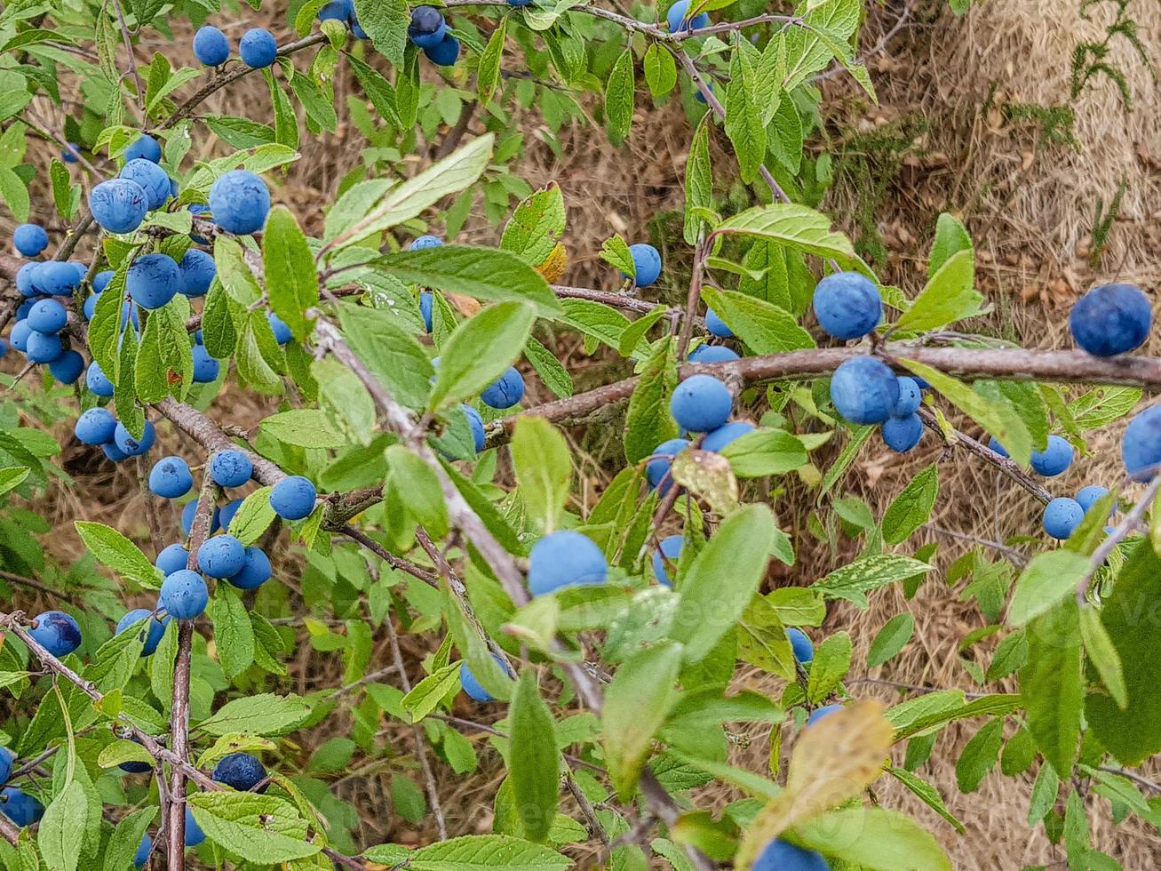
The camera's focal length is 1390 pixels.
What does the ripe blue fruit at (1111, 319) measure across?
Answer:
1.4 cm
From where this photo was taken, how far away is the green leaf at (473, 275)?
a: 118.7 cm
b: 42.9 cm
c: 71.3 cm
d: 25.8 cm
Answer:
d: 25.8 cm
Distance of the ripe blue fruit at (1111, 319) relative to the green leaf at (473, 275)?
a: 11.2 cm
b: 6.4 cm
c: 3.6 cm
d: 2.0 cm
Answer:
a: 11.2 cm
